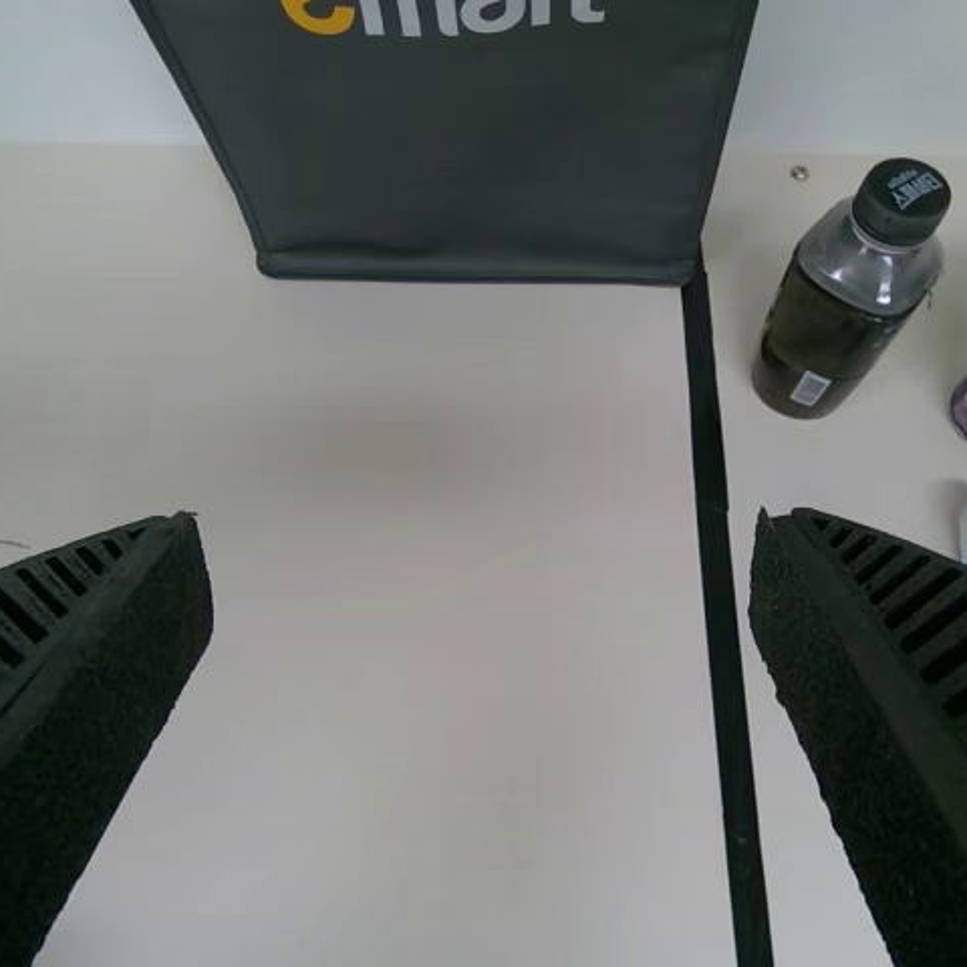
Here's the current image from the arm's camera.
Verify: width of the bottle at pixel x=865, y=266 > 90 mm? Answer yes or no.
No
